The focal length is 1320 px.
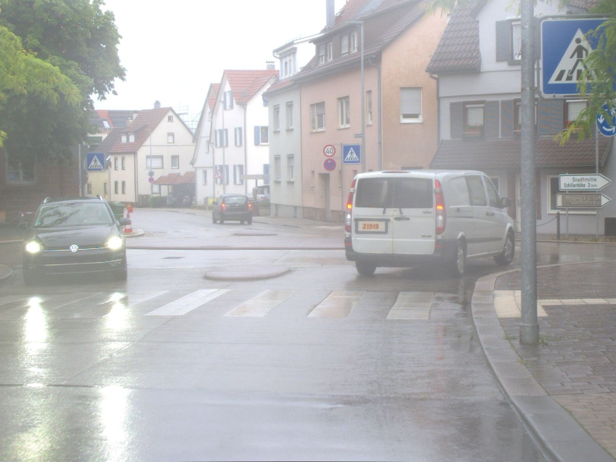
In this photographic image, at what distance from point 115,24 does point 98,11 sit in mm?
831

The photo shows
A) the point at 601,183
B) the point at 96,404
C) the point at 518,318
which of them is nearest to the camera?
the point at 96,404

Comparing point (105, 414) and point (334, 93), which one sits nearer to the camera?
point (105, 414)

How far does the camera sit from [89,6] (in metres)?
43.9

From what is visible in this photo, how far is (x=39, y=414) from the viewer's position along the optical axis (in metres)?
9.20

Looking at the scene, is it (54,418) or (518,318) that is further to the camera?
(518,318)

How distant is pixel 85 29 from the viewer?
43.5m

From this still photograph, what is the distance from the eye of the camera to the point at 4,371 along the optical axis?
38.3 feet

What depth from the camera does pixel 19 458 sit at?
7.76m

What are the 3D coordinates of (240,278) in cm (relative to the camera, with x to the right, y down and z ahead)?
(-111, 78, 2179)

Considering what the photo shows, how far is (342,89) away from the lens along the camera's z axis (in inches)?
2404

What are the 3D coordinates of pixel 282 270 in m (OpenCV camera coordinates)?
(-0.44, 0.68, 23.28)

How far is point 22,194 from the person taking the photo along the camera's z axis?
49.8m

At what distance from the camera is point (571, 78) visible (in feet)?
42.9

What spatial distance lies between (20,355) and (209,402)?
351 centimetres

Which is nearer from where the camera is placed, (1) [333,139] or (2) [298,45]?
(1) [333,139]

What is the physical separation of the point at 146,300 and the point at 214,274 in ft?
15.7

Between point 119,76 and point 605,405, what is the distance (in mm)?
37084

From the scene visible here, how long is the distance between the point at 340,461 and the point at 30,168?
144 feet

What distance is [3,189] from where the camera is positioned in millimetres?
45217

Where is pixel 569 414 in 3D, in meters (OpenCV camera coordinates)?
(1.79, 1.24, 9.07)

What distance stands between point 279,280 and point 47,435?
13.7 metres

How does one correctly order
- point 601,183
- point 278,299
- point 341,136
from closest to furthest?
point 278,299, point 601,183, point 341,136
